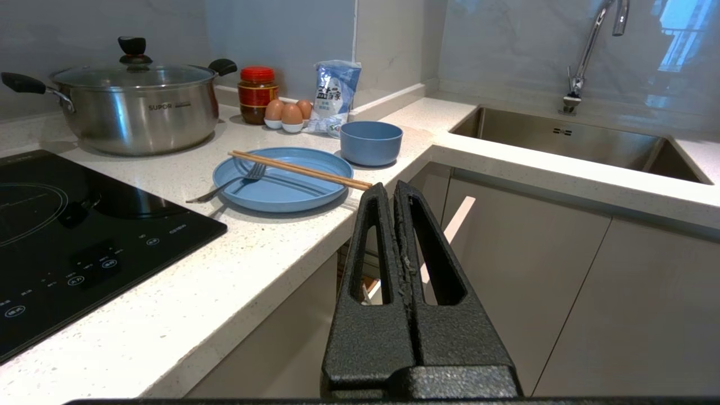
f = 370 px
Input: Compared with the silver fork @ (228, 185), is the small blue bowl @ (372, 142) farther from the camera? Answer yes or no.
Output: Yes.
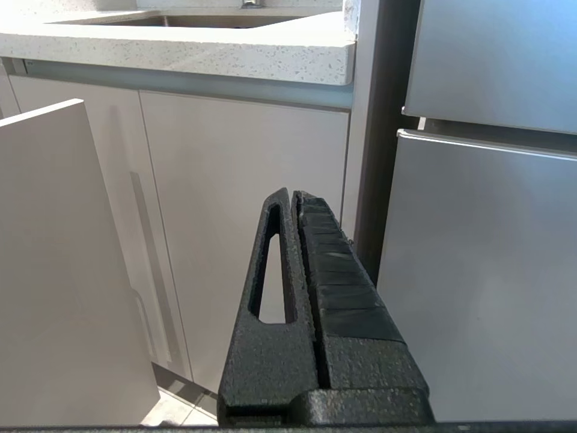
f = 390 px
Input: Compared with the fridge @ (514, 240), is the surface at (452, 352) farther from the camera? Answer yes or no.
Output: Yes.
